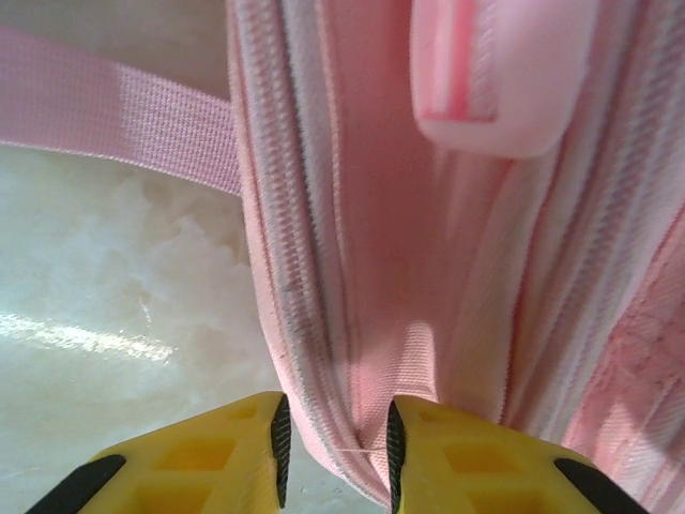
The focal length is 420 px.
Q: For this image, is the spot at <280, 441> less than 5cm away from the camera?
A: no
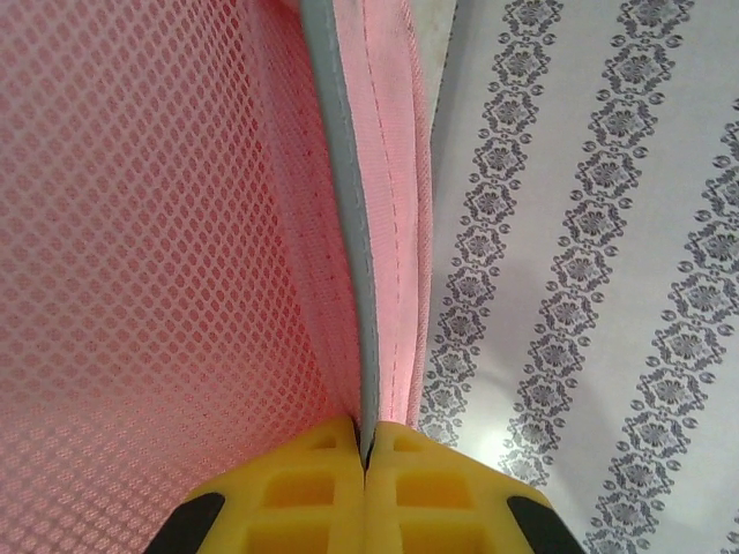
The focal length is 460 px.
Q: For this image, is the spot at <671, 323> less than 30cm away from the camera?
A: no
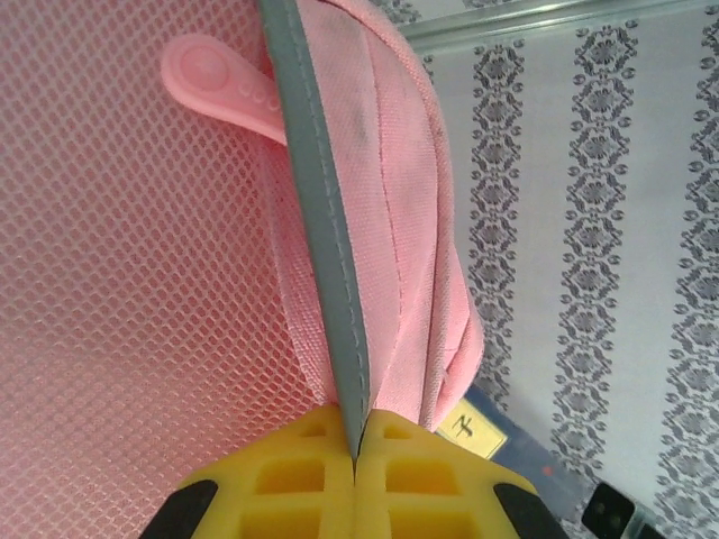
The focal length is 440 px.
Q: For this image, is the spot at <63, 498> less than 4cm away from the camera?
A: no
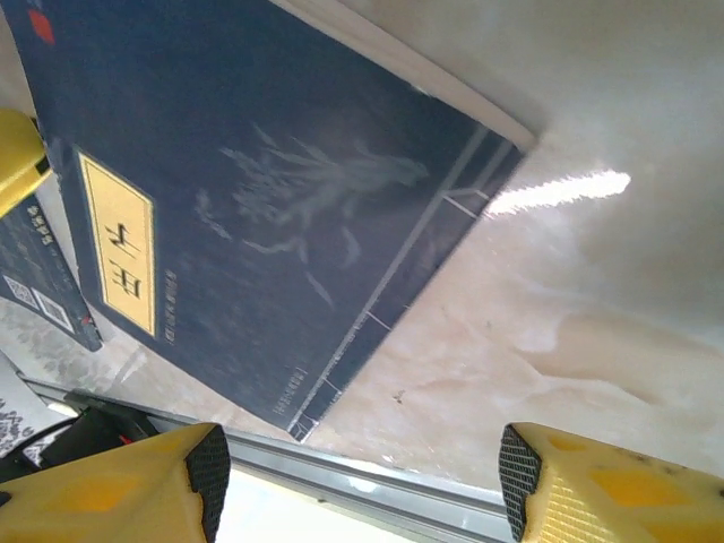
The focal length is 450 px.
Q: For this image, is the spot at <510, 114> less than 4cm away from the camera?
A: no
